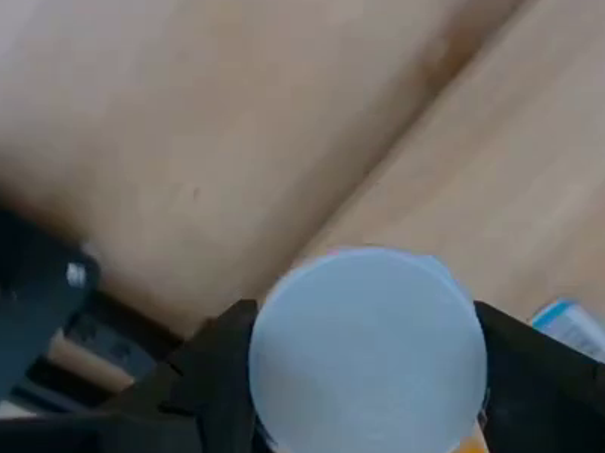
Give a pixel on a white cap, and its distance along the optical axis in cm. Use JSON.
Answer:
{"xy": [368, 361], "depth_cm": 9.0}

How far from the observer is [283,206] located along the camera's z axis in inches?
10.38

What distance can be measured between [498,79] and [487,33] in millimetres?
49

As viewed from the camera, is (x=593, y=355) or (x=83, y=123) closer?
(x=593, y=355)

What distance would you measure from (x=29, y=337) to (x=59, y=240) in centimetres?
5.6

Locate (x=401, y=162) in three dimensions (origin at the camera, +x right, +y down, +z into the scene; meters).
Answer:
(0.044, -0.028, 0.217)

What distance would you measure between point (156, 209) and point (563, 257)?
0.694 ft

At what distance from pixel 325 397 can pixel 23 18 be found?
0.215 metres

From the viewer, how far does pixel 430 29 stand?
0.786 feet

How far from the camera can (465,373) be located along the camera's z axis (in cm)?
8.8

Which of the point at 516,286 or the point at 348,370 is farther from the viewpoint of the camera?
the point at 516,286

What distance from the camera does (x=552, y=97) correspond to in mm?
215

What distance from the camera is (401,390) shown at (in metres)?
0.089

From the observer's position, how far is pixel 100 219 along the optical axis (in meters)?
0.253

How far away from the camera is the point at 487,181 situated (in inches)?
8.89

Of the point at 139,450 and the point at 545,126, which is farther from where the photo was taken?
the point at 545,126

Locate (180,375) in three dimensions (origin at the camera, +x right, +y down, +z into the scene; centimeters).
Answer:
(-1.7, 2.1, 7.0)

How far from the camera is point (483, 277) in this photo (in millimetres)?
245
